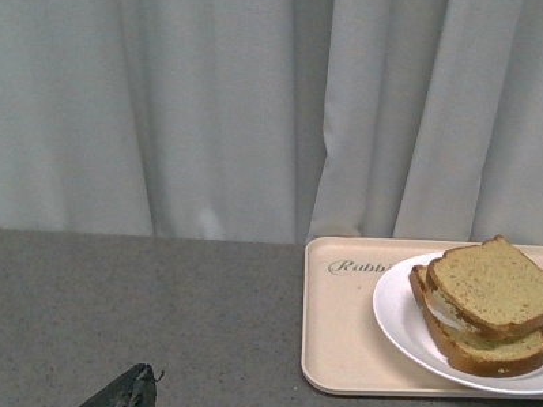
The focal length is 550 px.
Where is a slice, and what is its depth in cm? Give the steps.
Pixel: (497, 290)
Edges: (448, 251), (542, 326)
Size in pixels = √((542 − 448)² + (326 − 251)²) = 120 px
Physical size ≈ 11.3 cm
Distance = focal length × physical size ÷ size in pixels = 550 × 11.3 ÷ 120 = 51.8 cm
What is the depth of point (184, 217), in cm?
68.1
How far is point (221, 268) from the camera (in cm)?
63.8
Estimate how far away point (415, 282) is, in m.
0.559
